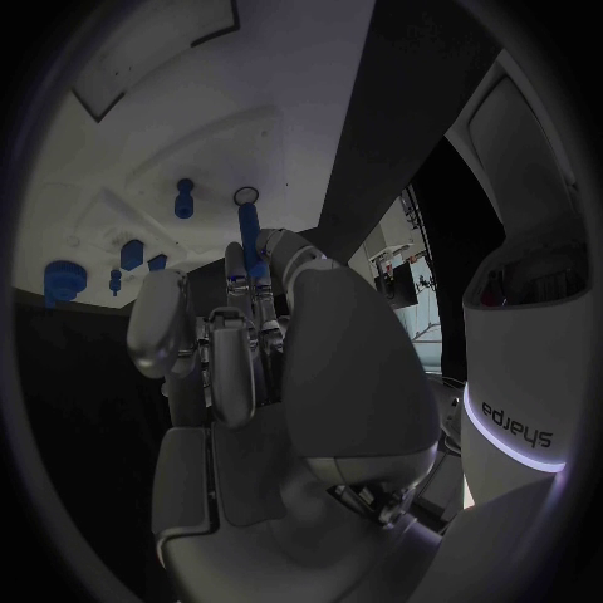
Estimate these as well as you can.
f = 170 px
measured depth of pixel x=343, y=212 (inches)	9
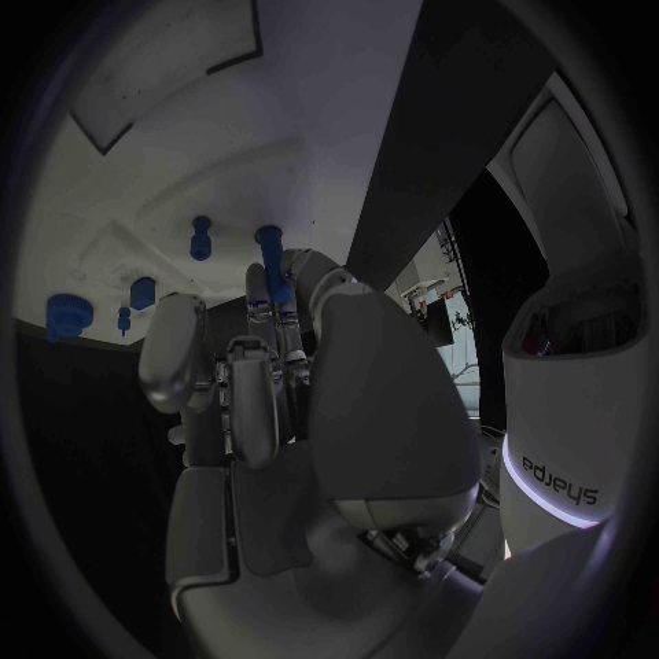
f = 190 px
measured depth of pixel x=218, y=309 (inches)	10
